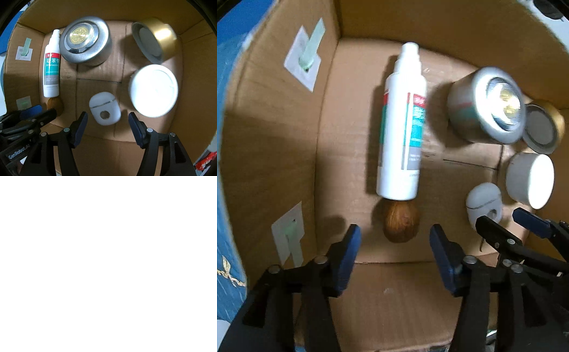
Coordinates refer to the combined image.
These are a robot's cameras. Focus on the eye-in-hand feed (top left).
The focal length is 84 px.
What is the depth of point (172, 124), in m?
0.121
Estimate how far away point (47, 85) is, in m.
0.105
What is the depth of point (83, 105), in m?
0.137
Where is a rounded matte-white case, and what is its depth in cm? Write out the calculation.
Pixel: (105, 108)
Opposite edges: (92, 114), (118, 103)
Apparent size = √((118 − 92)² + (114 − 103)²) = 28 px
True size ≈ 4.6 cm
Distance from the camera = focal length × true size ÷ apparent size = 84 × 4.6 ÷ 28 = 13.8 cm
